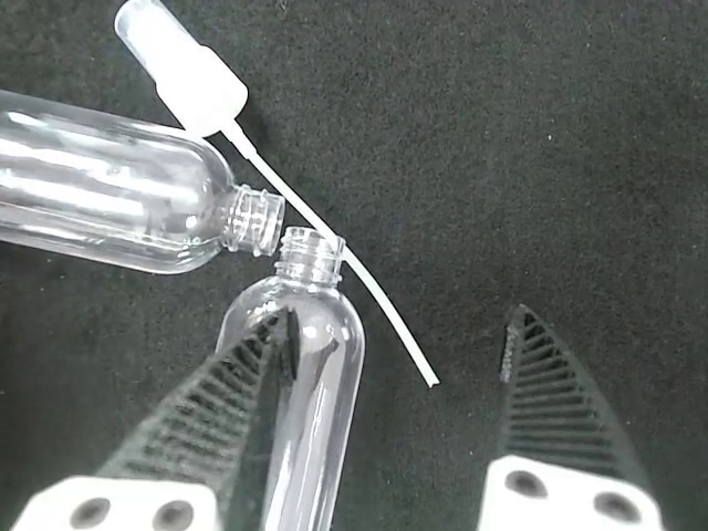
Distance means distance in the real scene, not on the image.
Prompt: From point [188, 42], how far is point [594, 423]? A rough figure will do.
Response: 16cm.

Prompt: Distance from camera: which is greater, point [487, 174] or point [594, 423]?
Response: Point [487, 174].

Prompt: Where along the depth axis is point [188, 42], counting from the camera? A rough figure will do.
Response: 16cm.

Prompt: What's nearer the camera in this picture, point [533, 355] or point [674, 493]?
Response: Point [533, 355].

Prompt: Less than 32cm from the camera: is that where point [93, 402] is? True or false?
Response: True.

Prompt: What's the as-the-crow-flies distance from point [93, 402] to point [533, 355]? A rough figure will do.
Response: 14cm.

